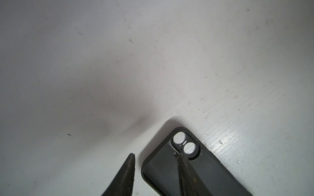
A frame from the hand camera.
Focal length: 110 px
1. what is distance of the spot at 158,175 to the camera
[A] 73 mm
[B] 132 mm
[B]
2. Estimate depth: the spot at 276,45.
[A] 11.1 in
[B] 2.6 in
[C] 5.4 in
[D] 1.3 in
[C]
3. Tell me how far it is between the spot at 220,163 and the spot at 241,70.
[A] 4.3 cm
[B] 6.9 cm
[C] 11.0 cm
[C]
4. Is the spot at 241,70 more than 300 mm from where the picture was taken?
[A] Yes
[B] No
[B]
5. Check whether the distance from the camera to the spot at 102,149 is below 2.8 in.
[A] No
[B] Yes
[A]
